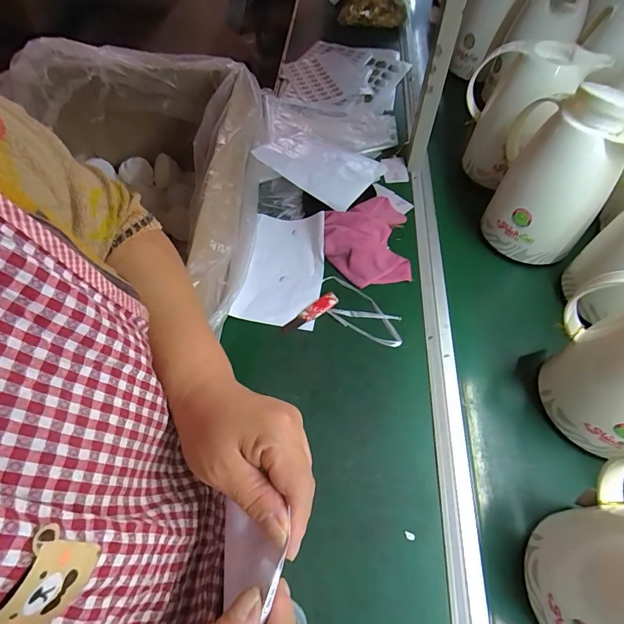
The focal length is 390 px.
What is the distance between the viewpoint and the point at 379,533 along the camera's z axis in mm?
477

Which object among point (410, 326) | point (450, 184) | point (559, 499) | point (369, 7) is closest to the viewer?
point (559, 499)

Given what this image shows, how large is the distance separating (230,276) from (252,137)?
333 mm

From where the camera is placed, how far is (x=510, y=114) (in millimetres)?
721

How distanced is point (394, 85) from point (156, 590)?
3.750ft

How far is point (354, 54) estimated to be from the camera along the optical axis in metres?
1.104

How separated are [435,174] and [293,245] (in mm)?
410

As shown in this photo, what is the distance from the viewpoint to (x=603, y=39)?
0.739 metres

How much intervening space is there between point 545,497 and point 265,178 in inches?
28.17

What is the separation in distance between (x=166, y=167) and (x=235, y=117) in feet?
1.121

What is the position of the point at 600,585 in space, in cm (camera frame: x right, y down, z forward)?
(26.1, 24.7, 35.0)

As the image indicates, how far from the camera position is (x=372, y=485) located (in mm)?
507

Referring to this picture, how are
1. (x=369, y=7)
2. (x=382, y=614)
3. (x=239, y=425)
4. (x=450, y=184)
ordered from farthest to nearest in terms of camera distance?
(x=369, y=7) → (x=450, y=184) → (x=382, y=614) → (x=239, y=425)

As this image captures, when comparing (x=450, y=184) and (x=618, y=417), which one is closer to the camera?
(x=618, y=417)

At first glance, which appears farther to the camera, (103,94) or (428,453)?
(103,94)

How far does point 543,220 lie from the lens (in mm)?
615

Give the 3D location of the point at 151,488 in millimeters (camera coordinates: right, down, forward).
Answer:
(-101, 111, 242)

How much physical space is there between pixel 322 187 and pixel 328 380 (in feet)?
1.253

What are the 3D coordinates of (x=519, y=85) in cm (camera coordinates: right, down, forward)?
(36.8, -40.2, 68.7)

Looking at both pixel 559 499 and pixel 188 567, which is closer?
pixel 188 567

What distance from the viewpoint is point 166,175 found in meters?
1.020

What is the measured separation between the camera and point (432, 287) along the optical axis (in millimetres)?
659

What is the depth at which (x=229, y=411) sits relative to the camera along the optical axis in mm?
239
